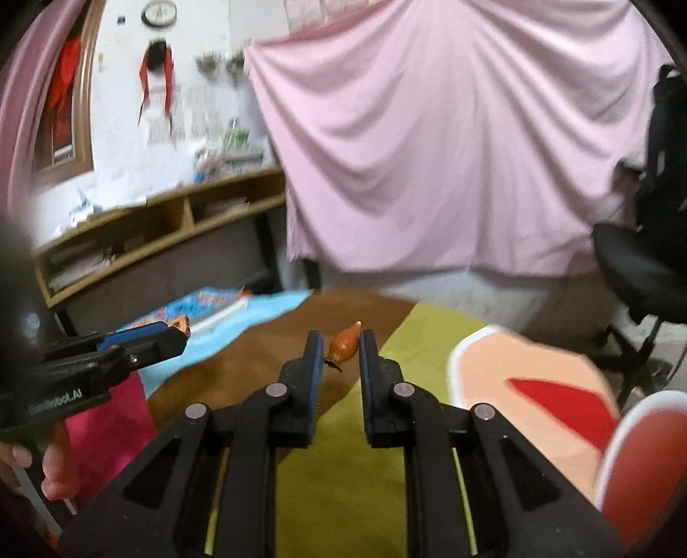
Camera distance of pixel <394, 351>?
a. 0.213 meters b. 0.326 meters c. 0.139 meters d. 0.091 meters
a
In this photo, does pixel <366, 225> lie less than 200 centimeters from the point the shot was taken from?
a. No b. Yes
b
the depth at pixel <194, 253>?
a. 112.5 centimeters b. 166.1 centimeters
a
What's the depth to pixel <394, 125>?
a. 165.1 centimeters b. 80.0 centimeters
b
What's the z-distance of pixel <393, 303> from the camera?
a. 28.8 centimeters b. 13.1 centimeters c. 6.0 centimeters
a
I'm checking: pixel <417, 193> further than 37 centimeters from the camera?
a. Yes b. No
a
